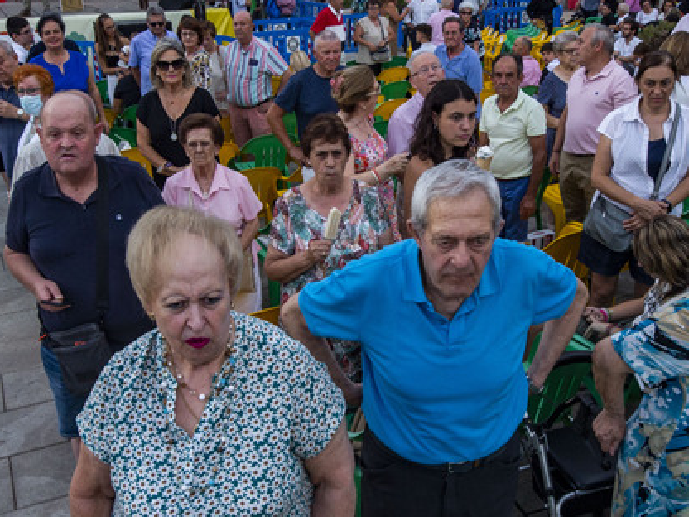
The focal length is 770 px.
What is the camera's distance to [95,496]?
6.08 feet

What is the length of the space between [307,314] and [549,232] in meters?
3.30

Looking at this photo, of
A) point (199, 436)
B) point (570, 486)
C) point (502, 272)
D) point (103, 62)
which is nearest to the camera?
point (199, 436)

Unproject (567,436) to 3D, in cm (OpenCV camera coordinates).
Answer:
(98, 79, 337)

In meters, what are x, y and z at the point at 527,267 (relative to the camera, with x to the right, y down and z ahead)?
(0.52, 0.03, 2.19)

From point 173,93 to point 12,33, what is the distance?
395cm

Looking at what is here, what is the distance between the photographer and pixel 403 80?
28.8 ft

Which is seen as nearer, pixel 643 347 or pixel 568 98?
pixel 643 347

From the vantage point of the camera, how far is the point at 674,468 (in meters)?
2.35

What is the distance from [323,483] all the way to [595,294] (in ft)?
10.4

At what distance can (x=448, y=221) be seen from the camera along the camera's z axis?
200 centimetres

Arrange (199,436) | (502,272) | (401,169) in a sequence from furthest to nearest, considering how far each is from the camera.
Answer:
(401,169) → (502,272) → (199,436)

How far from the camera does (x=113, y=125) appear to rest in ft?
24.5

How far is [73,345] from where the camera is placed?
123 inches

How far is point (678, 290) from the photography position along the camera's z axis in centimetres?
278

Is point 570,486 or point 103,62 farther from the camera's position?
point 103,62

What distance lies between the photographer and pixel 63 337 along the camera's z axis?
3138mm

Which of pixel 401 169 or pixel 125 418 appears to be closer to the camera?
pixel 125 418

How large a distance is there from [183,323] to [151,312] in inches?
4.0

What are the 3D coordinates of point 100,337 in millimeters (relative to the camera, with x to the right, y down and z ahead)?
(-1005, 325, 3143)

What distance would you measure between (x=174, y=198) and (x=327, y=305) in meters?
1.97

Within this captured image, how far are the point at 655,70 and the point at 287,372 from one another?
130 inches

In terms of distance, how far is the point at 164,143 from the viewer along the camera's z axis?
528 cm
